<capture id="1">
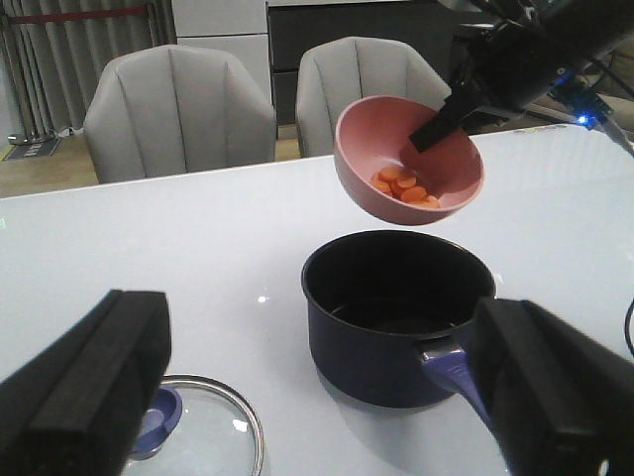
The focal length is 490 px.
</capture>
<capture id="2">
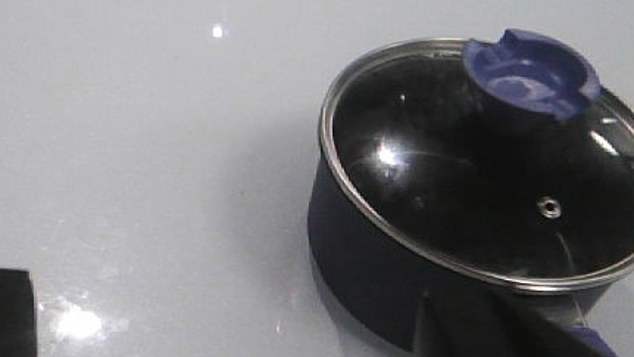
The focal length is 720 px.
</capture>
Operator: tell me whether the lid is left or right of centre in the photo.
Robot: right
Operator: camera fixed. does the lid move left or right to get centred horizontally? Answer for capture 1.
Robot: right
